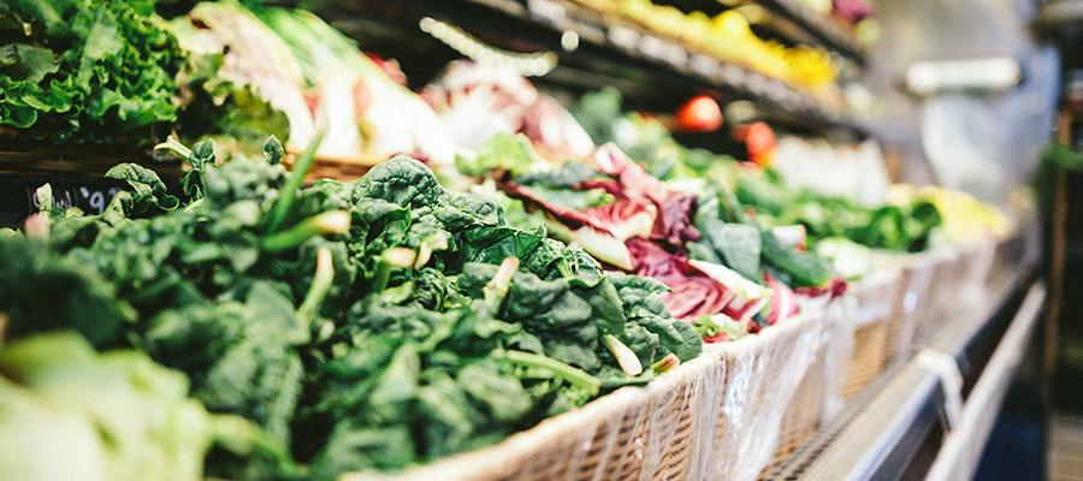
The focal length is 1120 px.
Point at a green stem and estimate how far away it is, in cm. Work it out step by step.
Pixel: (294, 184)
Edge pixels: (270, 231), (320, 130)
Size in pixels = √((320 − 270)² + (231 − 130)²) = 113 px
True size ≈ 7.4 cm
Distance = focal length × true size / size in pixels = 1120 × 7.4 / 113 = 73.3 cm
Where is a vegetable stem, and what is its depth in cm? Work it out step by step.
Pixel: (555, 369)
Edge pixels: (503, 351), (601, 386)
Size in pixels = √((601 − 503)² + (386 − 351)²) = 104 px
True size ≈ 7.0 cm
Distance = focal length × true size / size in pixels = 1120 × 7.0 / 104 = 75.4 cm
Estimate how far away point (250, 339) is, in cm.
68.9
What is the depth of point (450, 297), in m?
0.817
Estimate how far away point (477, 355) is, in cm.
75.1
